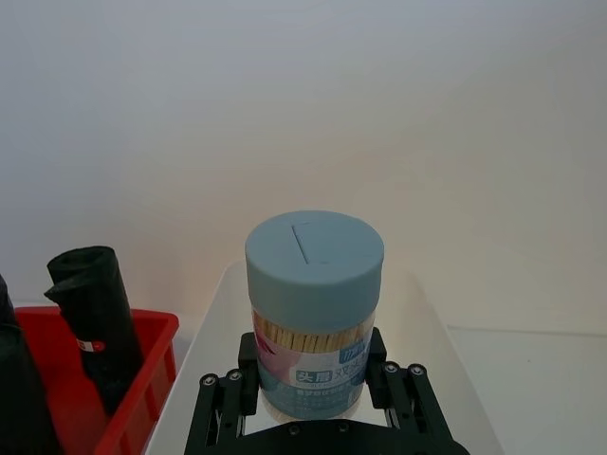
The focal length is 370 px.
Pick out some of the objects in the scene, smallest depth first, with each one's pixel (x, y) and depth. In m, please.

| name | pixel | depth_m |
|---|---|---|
| black garbage bag roll | [88, 289] | 0.280 |
| red plastic basket | [82, 426] | 0.340 |

